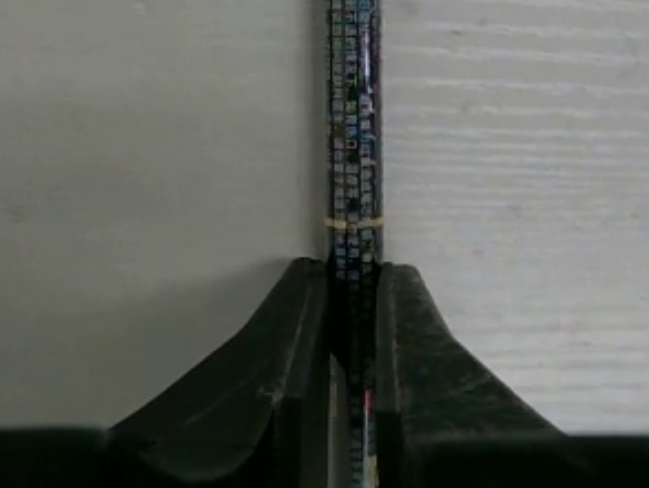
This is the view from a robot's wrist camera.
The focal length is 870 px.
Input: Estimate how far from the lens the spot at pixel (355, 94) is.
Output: around 5.6 in
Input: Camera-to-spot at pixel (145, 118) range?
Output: around 5.7 in
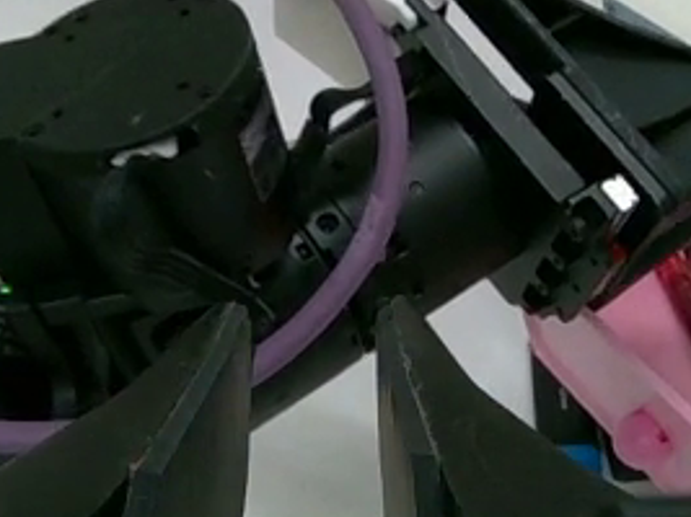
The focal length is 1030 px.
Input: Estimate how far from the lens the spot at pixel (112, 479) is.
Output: around 3.3 in
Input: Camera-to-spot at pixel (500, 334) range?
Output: around 20.7 in
